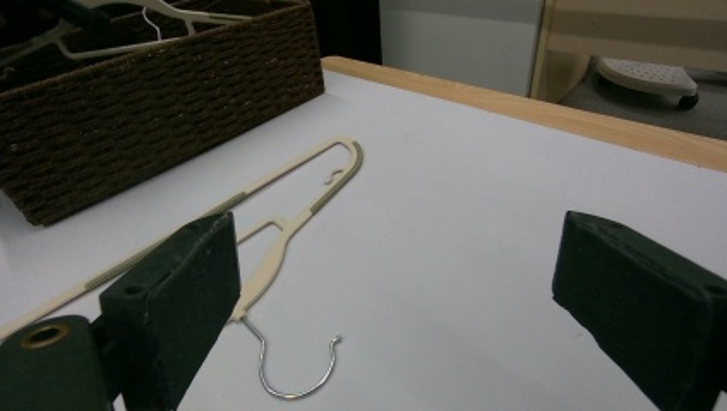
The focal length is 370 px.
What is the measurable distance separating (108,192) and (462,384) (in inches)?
15.10

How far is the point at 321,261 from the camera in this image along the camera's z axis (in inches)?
11.35

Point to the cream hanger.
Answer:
[268, 264]

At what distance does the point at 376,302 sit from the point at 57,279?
0.268m

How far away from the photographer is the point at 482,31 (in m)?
1.423

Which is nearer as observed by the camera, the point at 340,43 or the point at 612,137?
the point at 612,137

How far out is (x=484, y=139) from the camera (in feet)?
1.292

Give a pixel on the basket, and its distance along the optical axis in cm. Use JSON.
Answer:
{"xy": [155, 112], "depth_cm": 38.8}

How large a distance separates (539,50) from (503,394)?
1.445m

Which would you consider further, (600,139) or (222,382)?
(600,139)

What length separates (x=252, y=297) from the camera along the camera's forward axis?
0.267 metres

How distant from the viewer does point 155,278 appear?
0.065 metres

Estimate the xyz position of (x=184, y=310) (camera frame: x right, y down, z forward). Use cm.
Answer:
(-3.4, 2.0, 7.0)

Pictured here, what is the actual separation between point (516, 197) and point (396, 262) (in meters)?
0.123

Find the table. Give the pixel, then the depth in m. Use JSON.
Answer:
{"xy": [480, 223], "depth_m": 0.299}

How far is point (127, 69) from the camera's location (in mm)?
357

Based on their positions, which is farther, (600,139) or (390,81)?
(390,81)

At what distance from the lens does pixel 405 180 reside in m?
0.355

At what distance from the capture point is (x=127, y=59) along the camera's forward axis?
1.162 feet

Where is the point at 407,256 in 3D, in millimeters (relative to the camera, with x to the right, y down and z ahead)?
(34, 39, 282)
